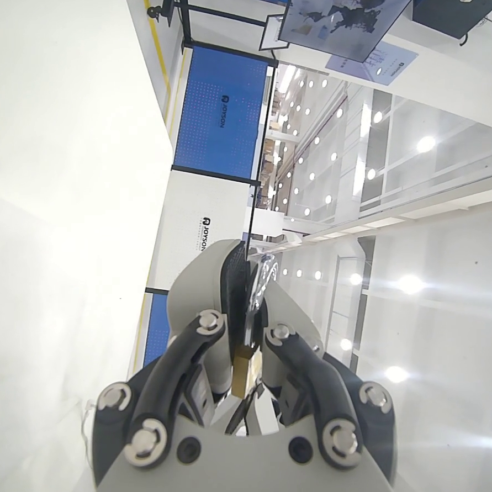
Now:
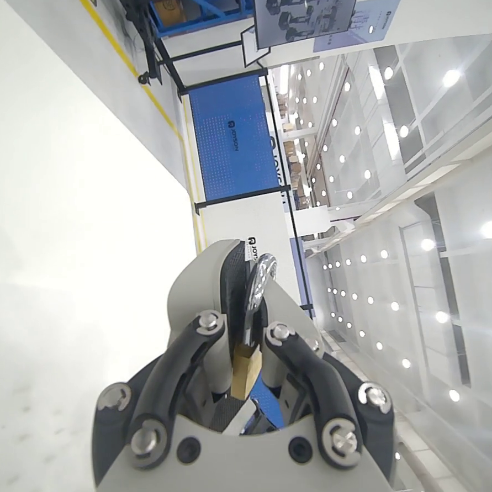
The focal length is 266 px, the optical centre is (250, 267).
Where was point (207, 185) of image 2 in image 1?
[179, 148]
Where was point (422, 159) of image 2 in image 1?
[376, 204]
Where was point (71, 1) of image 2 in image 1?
out of view
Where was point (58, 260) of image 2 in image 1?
[35, 177]
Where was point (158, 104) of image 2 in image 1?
[158, 44]
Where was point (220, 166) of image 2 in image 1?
[200, 136]
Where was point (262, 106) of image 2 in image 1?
[260, 95]
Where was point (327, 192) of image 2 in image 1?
[288, 201]
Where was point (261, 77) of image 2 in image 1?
[270, 67]
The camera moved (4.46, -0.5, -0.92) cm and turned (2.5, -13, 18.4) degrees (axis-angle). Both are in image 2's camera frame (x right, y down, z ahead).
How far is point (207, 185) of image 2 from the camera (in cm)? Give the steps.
Match in image 1: (179, 148)
Lens distortion: small
With the camera's turn undone = (179, 148) rotated by (-2.5, 13, -18.4) degrees = (211, 184)
Parallax in x = 211 - 207 = 4 px, too small to triangulate
Depth by eye: about 310.6 cm
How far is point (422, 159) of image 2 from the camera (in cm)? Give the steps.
Match in image 1: (376, 204)
Lens distortion: small
With the camera's turn undone = (376, 204) rotated by (-2.5, 13, -18.4) degrees = (427, 157)
Parallax in x = 427 - 422 = 5 px, too small to triangulate
Depth by eye: about 771.3 cm
